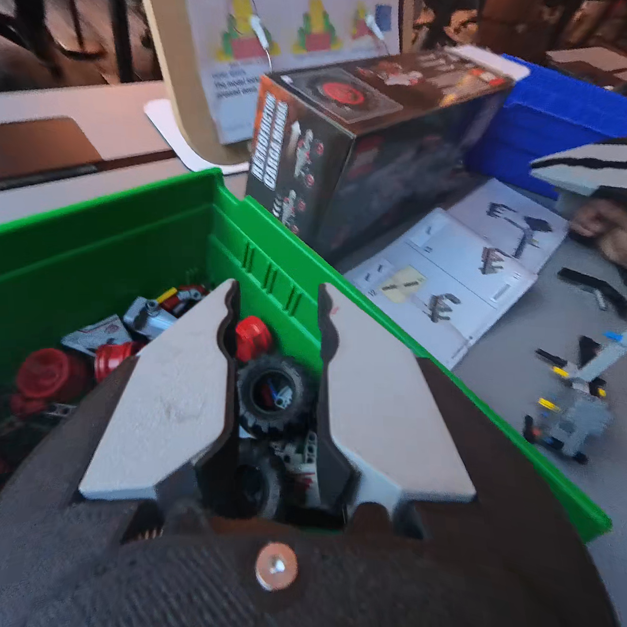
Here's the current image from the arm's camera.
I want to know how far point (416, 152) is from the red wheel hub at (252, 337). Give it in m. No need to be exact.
0.21
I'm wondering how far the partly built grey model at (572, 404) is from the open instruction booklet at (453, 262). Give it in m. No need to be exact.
0.17
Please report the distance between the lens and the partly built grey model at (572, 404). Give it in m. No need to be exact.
0.28
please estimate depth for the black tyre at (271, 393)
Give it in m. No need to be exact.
0.25
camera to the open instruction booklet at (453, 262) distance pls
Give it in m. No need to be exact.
0.39
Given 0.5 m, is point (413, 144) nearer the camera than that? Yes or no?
Yes
